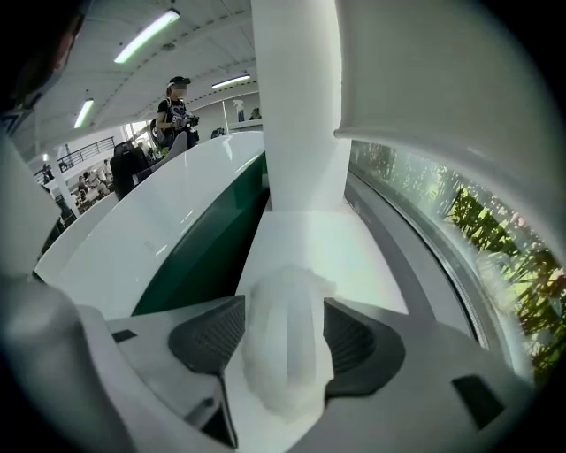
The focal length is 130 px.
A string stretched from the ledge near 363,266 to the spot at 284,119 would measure 31.7 centimetres.
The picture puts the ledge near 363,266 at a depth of 20.8 centimetres.
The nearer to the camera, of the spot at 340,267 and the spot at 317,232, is the spot at 340,267.
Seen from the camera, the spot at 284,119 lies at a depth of 22.3 centimetres.
